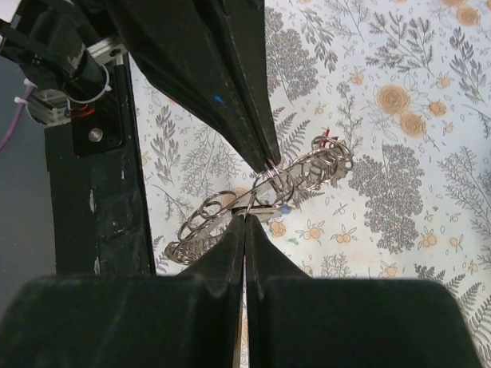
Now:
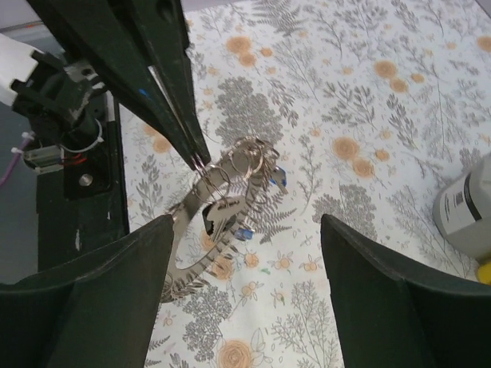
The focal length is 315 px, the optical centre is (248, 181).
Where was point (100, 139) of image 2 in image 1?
[107, 87]
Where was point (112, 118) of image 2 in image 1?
[121, 61]
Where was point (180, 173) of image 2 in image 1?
[199, 128]
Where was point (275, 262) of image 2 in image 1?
[304, 231]
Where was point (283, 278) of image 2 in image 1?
[313, 249]
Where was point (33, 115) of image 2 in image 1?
[25, 63]
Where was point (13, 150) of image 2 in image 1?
[16, 100]
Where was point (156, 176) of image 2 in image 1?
[171, 131]
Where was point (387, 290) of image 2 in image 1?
on the gripper
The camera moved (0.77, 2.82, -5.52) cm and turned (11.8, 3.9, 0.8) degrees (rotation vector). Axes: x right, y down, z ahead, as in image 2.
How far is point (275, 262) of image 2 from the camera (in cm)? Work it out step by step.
Match in image 1: (304, 231)
Lens distortion: small
Corrected for the turn = (304, 231) rotated by (-11.8, -3.9, -0.8) degrees = (286, 299)
Disparity in y = 299 - 262 = 37 px
Pixels from centre = 299 - 181 = 118 px
Depth = (focal length * move down - pixels from centre * move ahead) / disparity = (315 * 2.82 - 118 * (-5.52)) / 37 = (888.3 - (-651.36)) / 37 = 1539.66 / 37 = 41.6 cm
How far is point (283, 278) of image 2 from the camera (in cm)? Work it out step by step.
Match in image 1: (313, 249)
Lens distortion: small
Corrected for the turn = (313, 249) rotated by (-11.8, -3.9, -0.8) degrees = (296, 319)
Disparity in y = 319 - 278 = 41 px
Pixels from centre = 319 - 181 = 138 px
Depth = (focal length * move down - pixels from centre * move ahead) / disparity = (315 * 2.82 - 138 * (-5.52)) / 41 = (888.3 - (-761.76)) / 41 = 1650.06 / 41 = 40.2 cm
